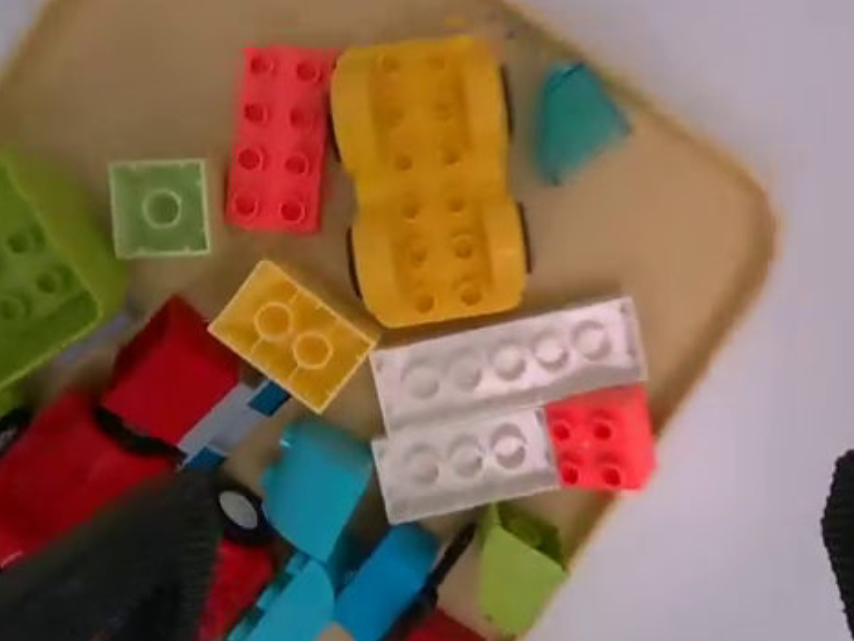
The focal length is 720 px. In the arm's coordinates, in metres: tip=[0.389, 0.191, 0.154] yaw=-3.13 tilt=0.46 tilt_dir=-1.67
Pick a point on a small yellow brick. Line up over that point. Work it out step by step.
Small yellow brick: at (296, 335)
Going straight down, the gripper lands at: (498, 335)
Offset right in the picture ≈ -0.071 m
Offset up in the picture ≈ 0.002 m
Picture right, in the arm's axes = (cos(yaw), sin(yaw)) = (cos(-3.13), sin(-3.13)) = (-1.000, -0.012)
Picture up, in the arm's axes = (-sin(yaw), cos(yaw)) = (0.012, -1.000)
Move = offset right × picture right + offset up × picture up = -0.071 × (-1.000, -0.012) + 0.002 × (0.012, -1.000) = (0.071, -0.001) m
New position = tip + move = (0.389, 0.191) + (0.071, -0.001) = (0.460, 0.190) m
Length of the move = √(0.071² + (-0.001)²) = 0.071 m
Lined up to begin with (within 0.02 m)? 0.071 ≥ 0.02, so no
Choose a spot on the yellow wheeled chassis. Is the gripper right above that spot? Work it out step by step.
Yellow wheeled chassis: at (430, 182)
Going straight down, the gripper lands at: (498, 335)
Offset right in the picture ≈ -0.023 m
Offset up in the picture ≈ 0.055 m
Picture right, in the arm's axes = (cos(yaw), sin(yaw)) = (cos(-3.13), sin(-3.13)) = (-1.000, -0.012)
Picture up, in the arm's axes = (-sin(yaw), cos(yaw)) = (0.012, -1.000)
Move = offset right × picture right + offset up × picture up = -0.023 × (-1.000, -0.012) + 0.055 × (0.012, -1.000) = (0.024, -0.055) m
New position = tip + move = (0.389, 0.191) + (0.024, -0.055) = (0.413, 0.136) m
Length of the move = √(0.024² + (-0.055)²) = 0.060 m
Lined up (within 0.02 m)? 0.060 ≥ 0.02, so no
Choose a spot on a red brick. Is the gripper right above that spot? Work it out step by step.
Red brick: at (280, 138)
Going straight down, the gripper lands at: (498, 335)
Offset right in the picture ≈ -0.078 m
Offset up in the picture ≈ 0.073 m
Picture right, in the arm's axes = (cos(yaw), sin(yaw)) = (cos(-3.13), sin(-3.13)) = (-1.000, -0.012)
Picture up, in the arm's axes = (-sin(yaw), cos(yaw)) = (0.012, -1.000)
Move = offset right × picture right + offset up × picture up = -0.078 × (-1.000, -0.012) + 0.073 × (0.012, -1.000) = (0.079, -0.072) m
New position = tip + move = (0.389, 0.191) + (0.079, -0.072) = (0.468, 0.119) m
Length of the move = √(0.079² + (-0.072)²) = 0.107 m
Lined up (within 0.02 m)? 0.107 ≥ 0.02, so no
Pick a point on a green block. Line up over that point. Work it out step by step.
Green block: at (10, 276)
Going straight down, the gripper lands at: (498, 335)
Offset right in the picture ≈ -0.169 m
Offset up in the picture ≈ 0.024 m
Picture right, in the arm's axes = (cos(yaw), sin(yaw)) = (cos(-3.13), sin(-3.13)) = (-1.000, -0.012)
Picture up, in the arm's axes = (-sin(yaw), cos(yaw)) = (0.012, -1.000)
Move = offset right × picture right + offset up × picture up = -0.169 × (-1.000, -0.012) + 0.024 × (0.012, -1.000) = (0.169, -0.022) m
New position = tip + move = (0.389, 0.191) + (0.169, -0.022) = (0.558, 0.169) m
Length of the move = √(0.169² + (-0.022)²) = 0.170 m
Lined up to begin with (within 0.02 m)? 0.170 ≥ 0.02, so no
